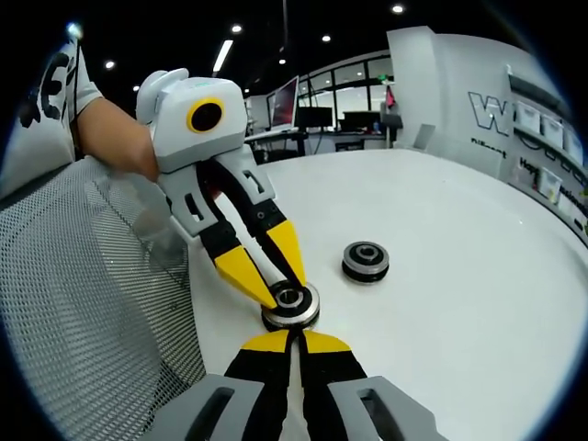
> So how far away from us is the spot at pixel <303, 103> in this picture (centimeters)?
Approximately 335.7 centimeters.
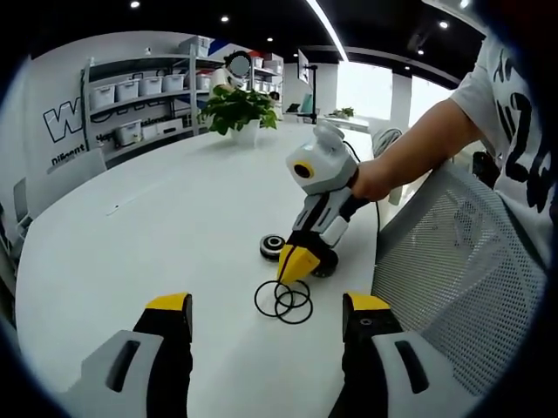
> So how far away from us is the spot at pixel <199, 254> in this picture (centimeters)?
Approximately 26.3 centimeters.
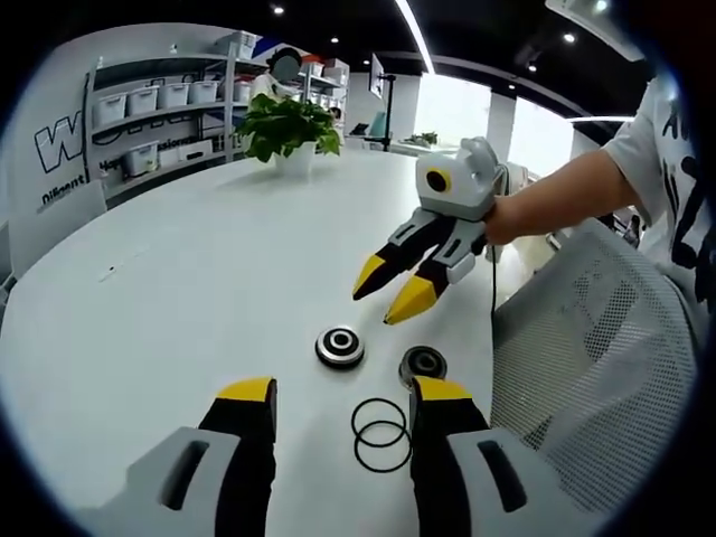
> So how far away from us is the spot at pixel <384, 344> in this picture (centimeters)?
Approximately 22.7 centimeters.
